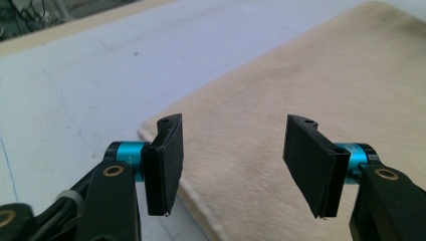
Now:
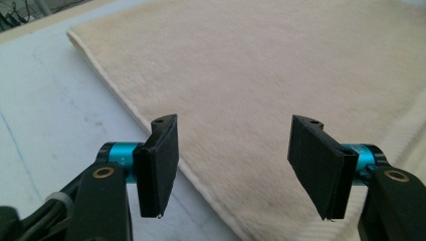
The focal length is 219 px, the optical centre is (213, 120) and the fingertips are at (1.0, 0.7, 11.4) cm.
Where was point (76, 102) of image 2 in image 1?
[85, 133]
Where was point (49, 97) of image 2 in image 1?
[55, 124]
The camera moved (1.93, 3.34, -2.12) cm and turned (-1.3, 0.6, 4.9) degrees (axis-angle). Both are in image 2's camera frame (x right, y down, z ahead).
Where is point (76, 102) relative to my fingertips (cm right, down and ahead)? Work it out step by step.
Same point in image 1: (85, 133)
Lens distortion: small
With the camera's turn undone = (85, 133) rotated by (1.3, -0.6, -4.9) degrees = (83, 139)
Disparity in y = 139 - 102 = 37 px
Pixels from centre = 139 - 120 = 19 px
Depth = (focal length * move down - pixels from centre * move ahead) / disparity = (219 * 3.34 - 19 * (-2.12)) / 37 = (731.46 - (-40.28)) / 37 = 771.74 / 37 = 20.9 cm
Right of the camera = (x - centre x) * depth / focal length = (76 - 213) * 20.9 / 219 = -13.1 cm
Down from the camera = (y - centre y) * depth / focal length = (102 - 120) * 20.9 / 219 = -1.7 cm
Offset = (right, down, depth) - fingertips = (-13.1, -1.7, 20.9) - (1.0, 0.7, 11.4) = (-14.1, -2.4, 9.5) cm
Is that point where the fingertips would close? no
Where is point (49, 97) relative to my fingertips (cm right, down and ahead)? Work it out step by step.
Same point in image 1: (55, 124)
Lens distortion: small
With the camera's turn undone = (55, 124) rotated by (1.3, -0.6, -4.9) degrees = (52, 133)
Disparity in y = 133 - 97 = 36 px
Pixels from centre = 133 - 120 = 13 px
Depth = (focal length * move down - pixels from centre * move ahead) / disparity = (219 * 3.34 - 13 * (-2.12)) / 36 = (731.46 - (-27.56)) / 36 = 759.02 / 36 = 21.1 cm
Right of the camera = (x - centre x) * depth / focal length = (49 - 213) * 21.1 / 219 = -15.8 cm
Down from the camera = (y - centre y) * depth / focal length = (97 - 120) * 21.1 / 219 = -2.2 cm
Offset = (right, down, depth) - fingertips = (-15.8, -2.2, 21.1) - (1.0, 0.7, 11.4) = (-16.8, -2.9, 9.7) cm
Is that point where the fingertips would close? no
